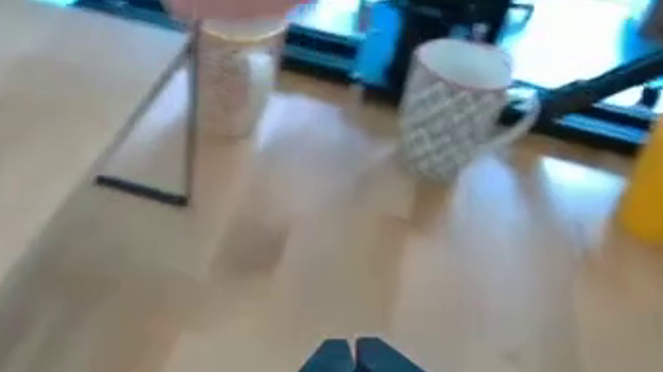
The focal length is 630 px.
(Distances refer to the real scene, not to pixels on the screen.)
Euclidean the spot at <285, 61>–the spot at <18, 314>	40.6 cm
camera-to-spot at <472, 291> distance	50.0 cm
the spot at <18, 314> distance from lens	40.5 cm
